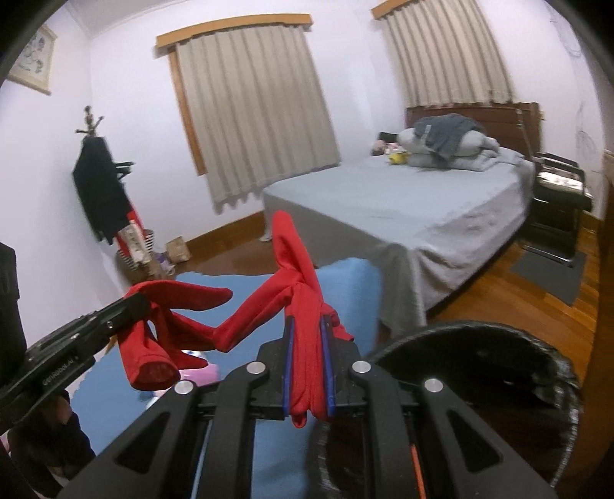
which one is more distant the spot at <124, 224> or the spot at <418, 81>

spot at <418, 81>

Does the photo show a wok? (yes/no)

no

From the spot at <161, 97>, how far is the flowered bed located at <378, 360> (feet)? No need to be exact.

not in the image

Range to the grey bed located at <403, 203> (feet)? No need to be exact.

3

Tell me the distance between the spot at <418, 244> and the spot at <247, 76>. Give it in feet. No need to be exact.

8

